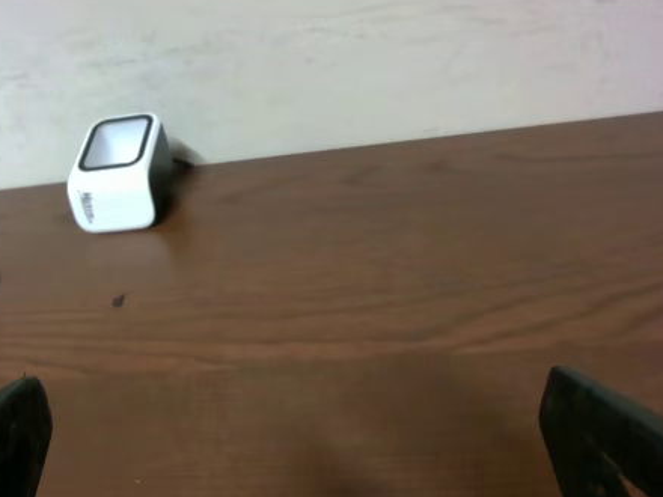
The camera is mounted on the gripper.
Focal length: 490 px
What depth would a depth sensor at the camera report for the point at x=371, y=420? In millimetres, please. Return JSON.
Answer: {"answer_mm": 281}
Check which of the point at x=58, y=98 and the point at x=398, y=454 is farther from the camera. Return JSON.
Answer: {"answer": "point at x=58, y=98"}
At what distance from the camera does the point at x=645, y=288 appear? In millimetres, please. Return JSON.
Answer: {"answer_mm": 350}
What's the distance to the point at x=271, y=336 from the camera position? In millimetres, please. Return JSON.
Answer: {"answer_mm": 346}
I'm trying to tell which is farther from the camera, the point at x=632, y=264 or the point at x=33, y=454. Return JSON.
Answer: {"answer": "point at x=632, y=264"}
